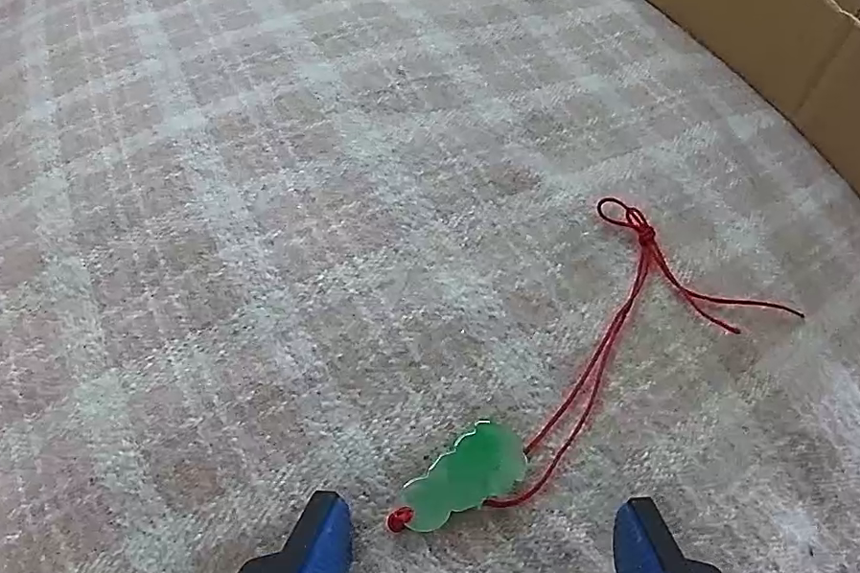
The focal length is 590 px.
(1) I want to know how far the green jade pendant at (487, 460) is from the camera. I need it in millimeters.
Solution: Roughly 131 mm.
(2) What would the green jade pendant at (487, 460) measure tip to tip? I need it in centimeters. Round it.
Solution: Roughly 3 cm.
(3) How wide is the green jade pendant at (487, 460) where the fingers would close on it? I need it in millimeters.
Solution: Roughly 14 mm.
